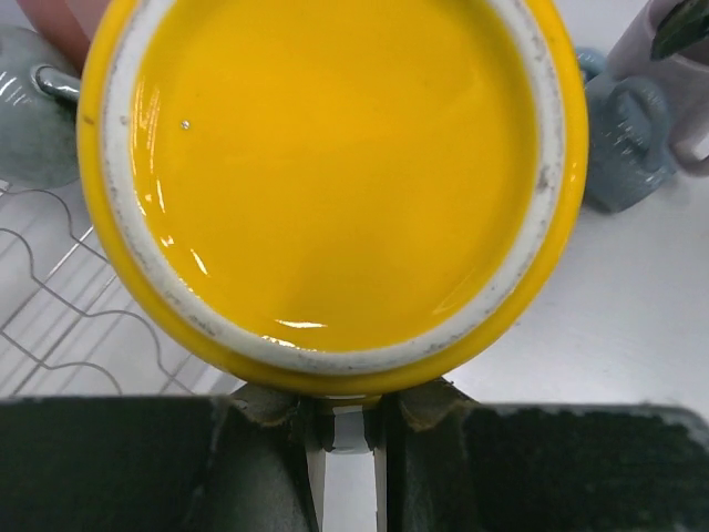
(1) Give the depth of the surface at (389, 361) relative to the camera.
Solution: Approximately 2.8 inches
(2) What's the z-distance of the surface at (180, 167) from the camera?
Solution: Approximately 2.7 inches
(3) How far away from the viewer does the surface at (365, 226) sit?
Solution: Approximately 2.8 inches
